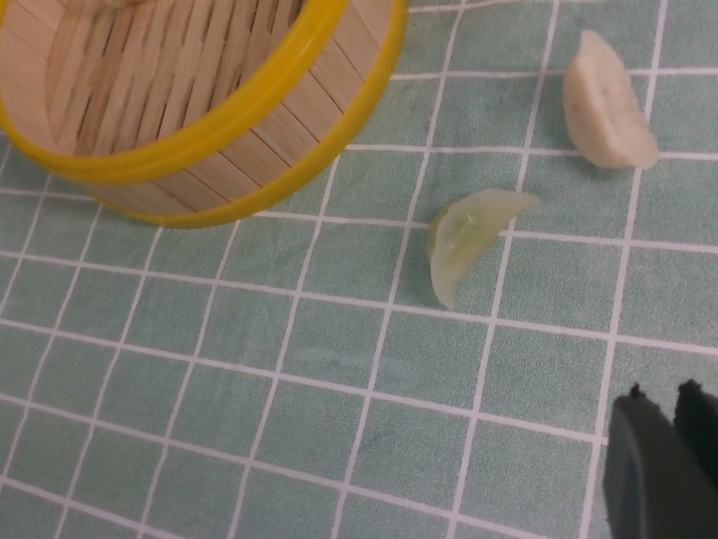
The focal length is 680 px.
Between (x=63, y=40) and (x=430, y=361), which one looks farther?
(x=63, y=40)

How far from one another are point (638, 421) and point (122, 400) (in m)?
0.300

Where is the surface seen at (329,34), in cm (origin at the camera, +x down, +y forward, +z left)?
(-10.2, 29.8, 1.3)

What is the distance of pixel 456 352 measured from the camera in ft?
0.933

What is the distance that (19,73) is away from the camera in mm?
388

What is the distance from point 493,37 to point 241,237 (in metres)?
0.160

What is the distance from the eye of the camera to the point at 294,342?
31.8cm

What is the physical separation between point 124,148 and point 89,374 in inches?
4.70

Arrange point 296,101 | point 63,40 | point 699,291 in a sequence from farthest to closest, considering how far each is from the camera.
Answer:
point 63,40, point 296,101, point 699,291

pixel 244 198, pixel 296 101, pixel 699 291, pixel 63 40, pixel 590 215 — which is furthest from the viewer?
pixel 63 40

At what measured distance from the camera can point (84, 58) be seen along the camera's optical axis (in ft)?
1.321

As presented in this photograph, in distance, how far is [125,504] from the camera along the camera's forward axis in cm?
32.5

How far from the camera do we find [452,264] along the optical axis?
284 mm

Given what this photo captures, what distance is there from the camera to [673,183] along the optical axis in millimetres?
271

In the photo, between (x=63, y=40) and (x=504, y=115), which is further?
(x=63, y=40)

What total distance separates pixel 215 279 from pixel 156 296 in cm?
3.6

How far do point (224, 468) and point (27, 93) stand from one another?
236mm

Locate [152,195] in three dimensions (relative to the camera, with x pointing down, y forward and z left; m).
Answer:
(-0.035, 0.332, 0.098)

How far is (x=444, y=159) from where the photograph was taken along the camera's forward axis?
319mm

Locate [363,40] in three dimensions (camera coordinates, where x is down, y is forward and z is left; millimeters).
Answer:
(-107, 319, -2)

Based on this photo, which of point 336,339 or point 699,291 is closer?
point 699,291

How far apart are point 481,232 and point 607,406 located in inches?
3.33

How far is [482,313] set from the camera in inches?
11.24
